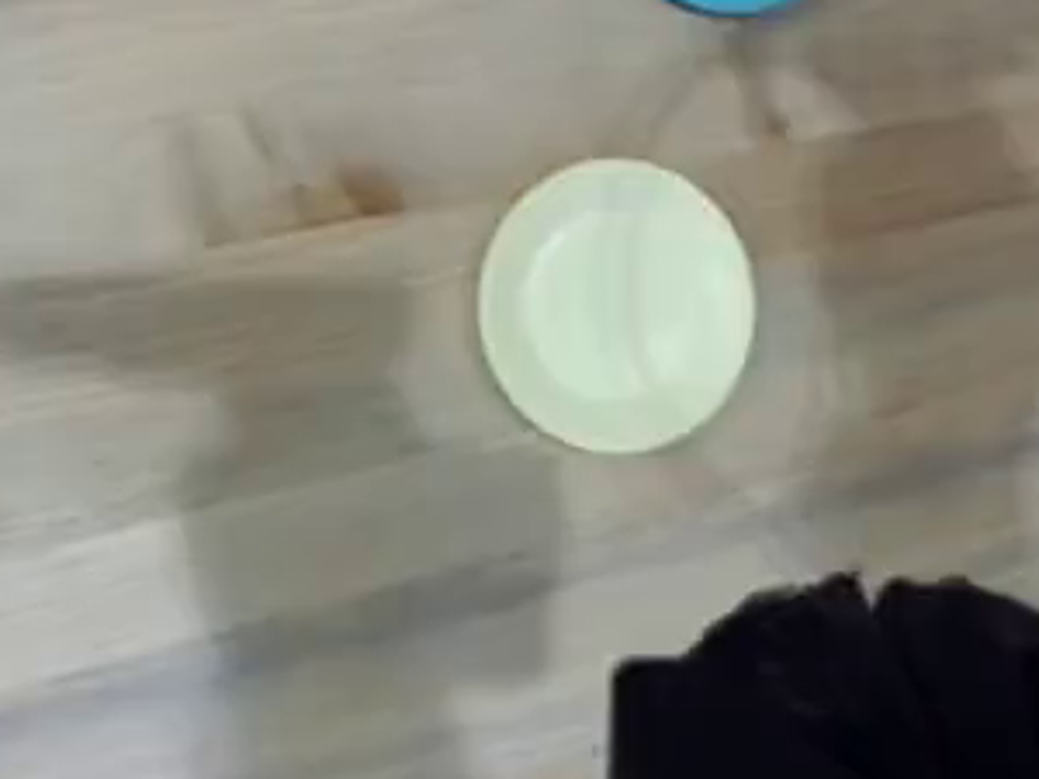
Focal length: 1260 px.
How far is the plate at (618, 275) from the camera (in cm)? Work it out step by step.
True size ≈ 11.4 cm
Edge pixels: (616, 160), (616, 451)
Apparent size = 451 - 160 = 291 px
Distance = focal length × true size / apparent size = 1260 × 11.4 / 291 = 49.4 cm
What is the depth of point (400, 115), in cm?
47.2
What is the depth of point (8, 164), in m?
0.432
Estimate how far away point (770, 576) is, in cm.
53.6
